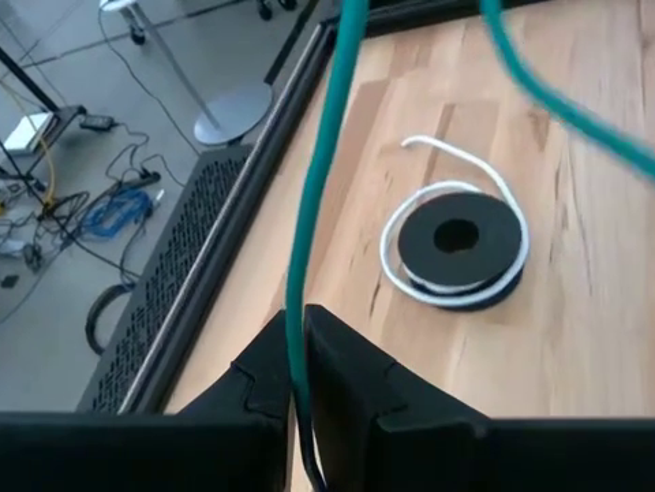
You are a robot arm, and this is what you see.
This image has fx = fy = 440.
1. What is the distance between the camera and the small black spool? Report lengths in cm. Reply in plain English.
The photo places the small black spool at a depth of 26.5 centimeters.
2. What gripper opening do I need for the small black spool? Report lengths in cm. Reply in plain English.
The span of the small black spool from edge to edge is 6.6 centimeters.
